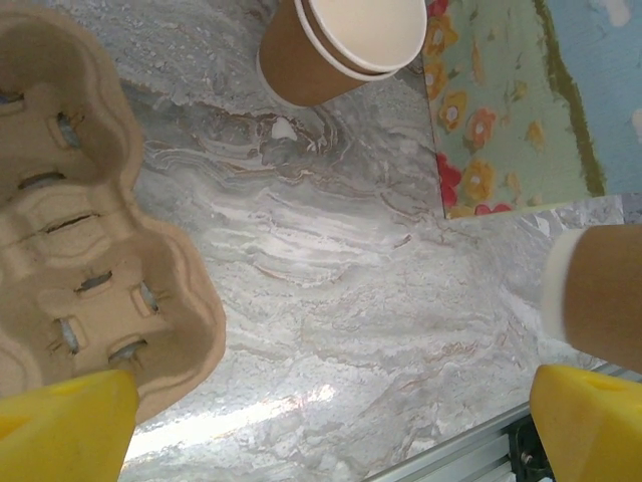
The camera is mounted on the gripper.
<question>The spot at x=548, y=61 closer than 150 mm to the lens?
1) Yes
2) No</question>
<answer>2) No</answer>
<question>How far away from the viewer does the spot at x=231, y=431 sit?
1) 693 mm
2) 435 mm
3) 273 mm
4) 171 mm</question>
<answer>3) 273 mm</answer>
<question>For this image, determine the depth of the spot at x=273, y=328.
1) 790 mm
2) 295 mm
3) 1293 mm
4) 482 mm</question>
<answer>2) 295 mm</answer>
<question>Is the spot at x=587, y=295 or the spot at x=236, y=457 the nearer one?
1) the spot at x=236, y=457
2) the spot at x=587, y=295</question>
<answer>2) the spot at x=587, y=295</answer>
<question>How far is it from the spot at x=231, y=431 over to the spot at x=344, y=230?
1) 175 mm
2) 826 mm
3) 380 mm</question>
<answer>1) 175 mm</answer>
